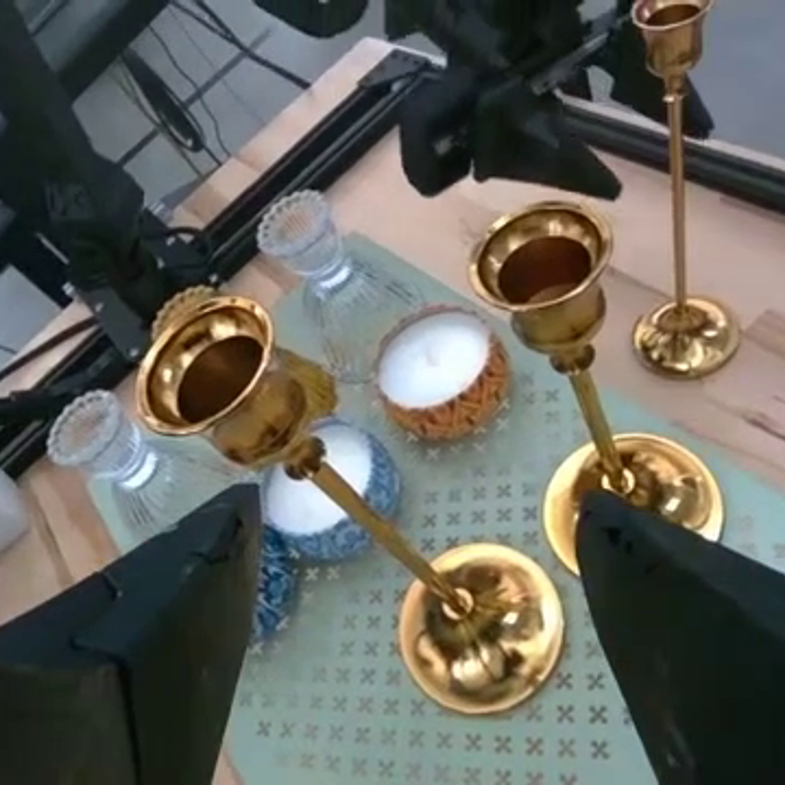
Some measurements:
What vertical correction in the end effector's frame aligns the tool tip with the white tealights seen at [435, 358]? 4.2cm down
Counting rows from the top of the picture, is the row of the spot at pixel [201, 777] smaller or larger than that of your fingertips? larger
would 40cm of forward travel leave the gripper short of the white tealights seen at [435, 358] no
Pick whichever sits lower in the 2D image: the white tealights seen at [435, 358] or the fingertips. the fingertips
